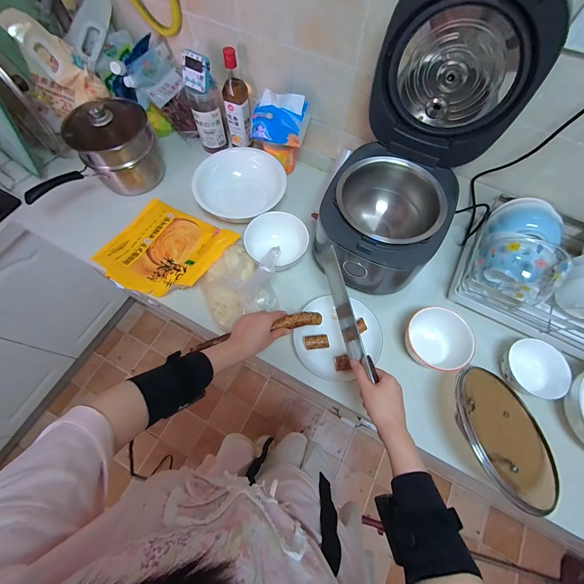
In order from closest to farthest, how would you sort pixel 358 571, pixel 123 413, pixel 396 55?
1. pixel 123 413
2. pixel 358 571
3. pixel 396 55

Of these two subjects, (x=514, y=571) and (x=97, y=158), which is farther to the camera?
(x=514, y=571)

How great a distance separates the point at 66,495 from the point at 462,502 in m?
1.417

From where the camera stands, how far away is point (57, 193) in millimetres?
762

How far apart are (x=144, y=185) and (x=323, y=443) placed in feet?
3.897

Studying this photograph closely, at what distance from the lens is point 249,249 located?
0.704m

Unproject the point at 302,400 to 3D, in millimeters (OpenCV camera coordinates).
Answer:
(48, 495, 1290)

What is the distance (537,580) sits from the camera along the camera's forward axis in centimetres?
102.0

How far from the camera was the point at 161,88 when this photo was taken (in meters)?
0.777

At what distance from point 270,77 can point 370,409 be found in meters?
0.791

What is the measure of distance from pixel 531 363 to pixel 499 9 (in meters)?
0.639

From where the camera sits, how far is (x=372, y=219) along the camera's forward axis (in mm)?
689

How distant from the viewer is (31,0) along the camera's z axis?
0.648 metres

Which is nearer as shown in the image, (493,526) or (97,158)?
(97,158)

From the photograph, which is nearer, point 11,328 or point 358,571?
point 358,571

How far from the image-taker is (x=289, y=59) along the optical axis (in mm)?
656

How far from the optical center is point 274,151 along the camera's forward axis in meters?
0.779

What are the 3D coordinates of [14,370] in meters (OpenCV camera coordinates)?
(-1.003, 0.285, 1.024)

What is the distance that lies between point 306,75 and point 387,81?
21.9cm

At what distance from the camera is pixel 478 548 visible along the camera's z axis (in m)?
1.107

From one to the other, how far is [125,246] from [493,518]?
1.621 m

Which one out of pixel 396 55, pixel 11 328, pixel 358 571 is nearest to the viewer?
pixel 358 571

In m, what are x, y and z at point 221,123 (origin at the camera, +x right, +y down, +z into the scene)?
(-0.200, -0.480, 0.804)
